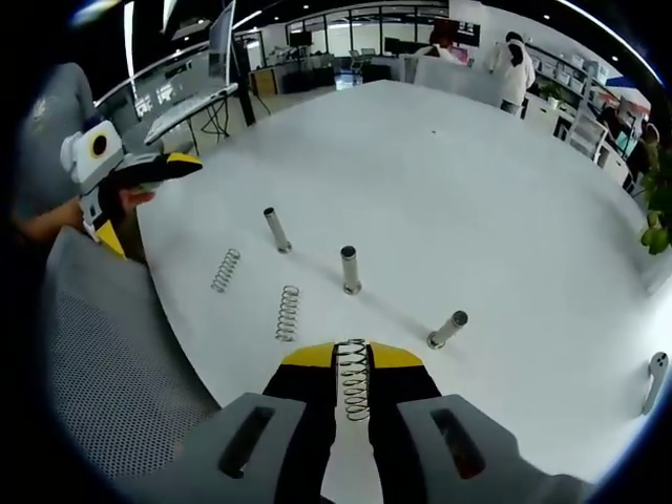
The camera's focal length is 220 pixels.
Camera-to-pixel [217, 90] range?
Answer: Around 37.3 cm
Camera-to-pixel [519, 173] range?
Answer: Around 32.9 cm
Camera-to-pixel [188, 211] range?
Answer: Around 32.3 cm
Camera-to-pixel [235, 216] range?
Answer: Around 29.6 cm
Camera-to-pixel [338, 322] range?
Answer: Around 19.1 cm
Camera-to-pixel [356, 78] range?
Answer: Around 421.9 cm
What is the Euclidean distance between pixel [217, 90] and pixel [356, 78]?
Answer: Around 536.3 cm
